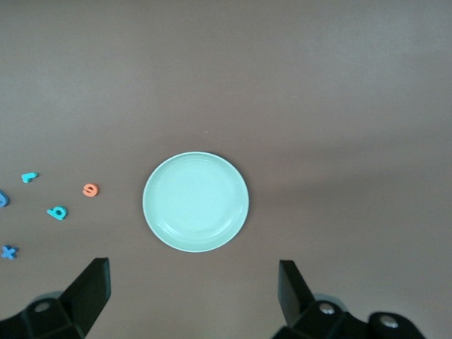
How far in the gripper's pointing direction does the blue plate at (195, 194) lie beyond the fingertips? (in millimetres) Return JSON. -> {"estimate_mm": 391}
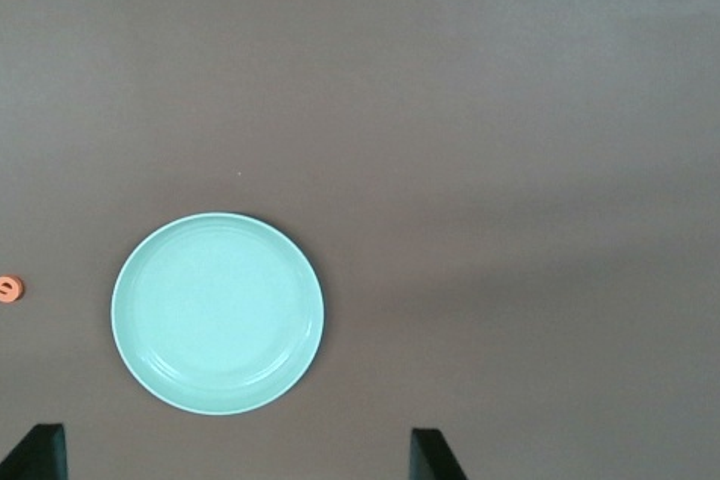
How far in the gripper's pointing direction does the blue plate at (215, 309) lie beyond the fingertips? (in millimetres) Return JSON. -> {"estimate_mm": 399}
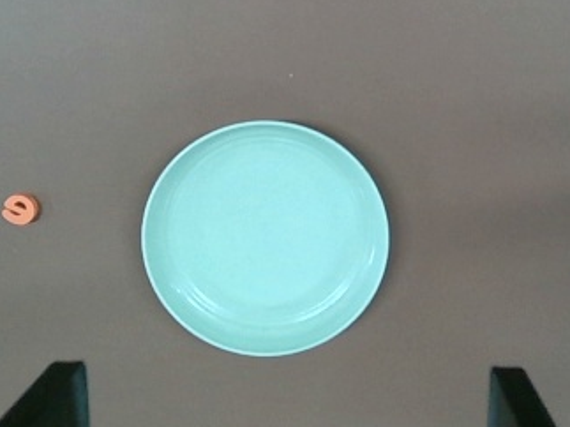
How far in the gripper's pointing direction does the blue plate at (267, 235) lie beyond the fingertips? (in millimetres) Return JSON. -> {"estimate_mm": 399}
